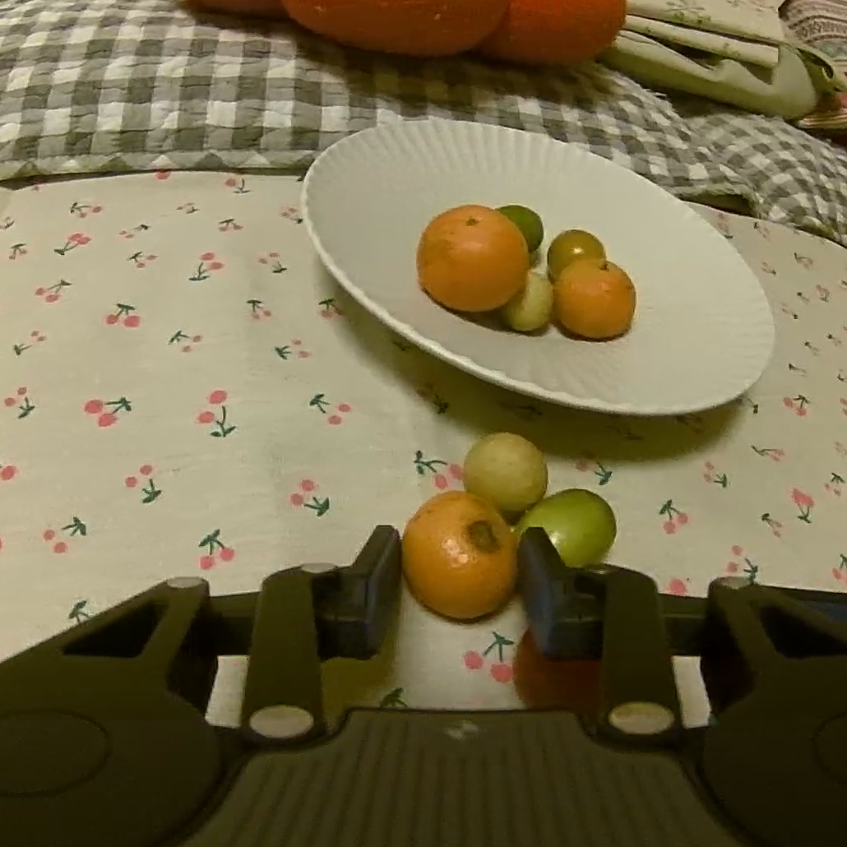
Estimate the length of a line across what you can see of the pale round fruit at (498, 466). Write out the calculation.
Real span ≈ 2.7 cm
Opposite edges: (470, 447), (543, 497)
Apparent span = √((543 - 470)² + (497 - 447)²) = 88 px
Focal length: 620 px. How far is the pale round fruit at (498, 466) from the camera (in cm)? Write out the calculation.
Depth = focal length · real span / apparent span = 620 · 2.7 / 88 = 19.0 cm
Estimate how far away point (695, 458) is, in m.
0.226
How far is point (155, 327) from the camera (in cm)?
20.6
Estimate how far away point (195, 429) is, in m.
0.182
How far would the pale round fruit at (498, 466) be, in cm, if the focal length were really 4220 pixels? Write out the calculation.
Depth = focal length · real span / apparent span = 4220 · 2.7 / 88 = 129.5 cm
